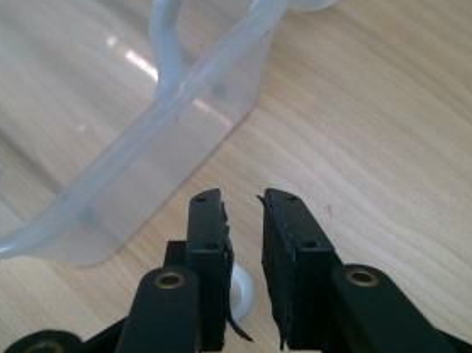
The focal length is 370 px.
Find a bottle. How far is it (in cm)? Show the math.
Location: (241, 289)
Endpoints: (241, 267), (241, 319)
Span in pixels = 319 - 267 = 52 px
Real span ≈ 2.9 cm
Depth = focal length × real span / span in pixels = 370 × 2.9 / 52 = 20.6 cm
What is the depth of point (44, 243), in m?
0.128
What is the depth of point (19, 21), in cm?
26.6
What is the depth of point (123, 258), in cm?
22.0
